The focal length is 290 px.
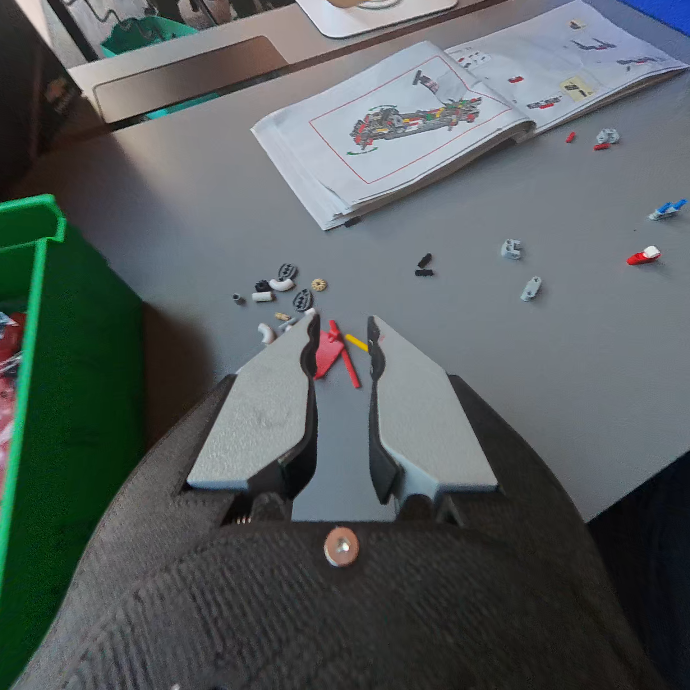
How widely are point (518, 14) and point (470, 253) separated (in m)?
0.459

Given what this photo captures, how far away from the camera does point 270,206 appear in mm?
307

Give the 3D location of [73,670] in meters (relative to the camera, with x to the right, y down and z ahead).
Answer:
(-0.036, 0.043, 0.038)

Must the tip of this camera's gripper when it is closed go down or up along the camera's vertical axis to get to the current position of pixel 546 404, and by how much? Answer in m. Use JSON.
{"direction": "down", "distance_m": 0.060}

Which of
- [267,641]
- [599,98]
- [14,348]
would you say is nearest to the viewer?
[267,641]

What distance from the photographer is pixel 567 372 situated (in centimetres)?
23.0

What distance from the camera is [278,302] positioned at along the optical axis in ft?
0.861

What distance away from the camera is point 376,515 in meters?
0.197

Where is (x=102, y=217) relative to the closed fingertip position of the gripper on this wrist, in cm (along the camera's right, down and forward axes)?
(-25.8, -12.0, 15.6)

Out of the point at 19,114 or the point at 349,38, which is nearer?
the point at 19,114

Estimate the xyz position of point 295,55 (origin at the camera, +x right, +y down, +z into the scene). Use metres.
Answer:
(-0.070, -0.413, 0.413)

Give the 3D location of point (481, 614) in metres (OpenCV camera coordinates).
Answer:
(0.020, 0.040, 0.043)

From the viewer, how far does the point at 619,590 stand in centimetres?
26.6

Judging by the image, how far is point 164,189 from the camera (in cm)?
32.1

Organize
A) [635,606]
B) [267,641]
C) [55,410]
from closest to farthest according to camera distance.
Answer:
[267,641] < [55,410] < [635,606]

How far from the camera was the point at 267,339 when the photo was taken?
24.1cm

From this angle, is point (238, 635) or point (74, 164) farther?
point (74, 164)

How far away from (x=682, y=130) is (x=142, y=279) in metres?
0.606

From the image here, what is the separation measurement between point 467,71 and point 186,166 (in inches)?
14.21

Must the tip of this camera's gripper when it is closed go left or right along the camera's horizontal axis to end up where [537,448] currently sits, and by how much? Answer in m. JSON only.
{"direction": "right", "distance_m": 0.140}

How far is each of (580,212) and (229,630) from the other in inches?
15.55

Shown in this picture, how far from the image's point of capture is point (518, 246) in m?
0.276

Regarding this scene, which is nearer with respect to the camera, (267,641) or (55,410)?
(267,641)

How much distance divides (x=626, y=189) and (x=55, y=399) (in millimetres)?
499

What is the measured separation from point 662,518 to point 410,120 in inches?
18.39

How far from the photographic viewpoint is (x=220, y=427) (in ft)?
0.249

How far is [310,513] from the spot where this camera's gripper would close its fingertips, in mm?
140
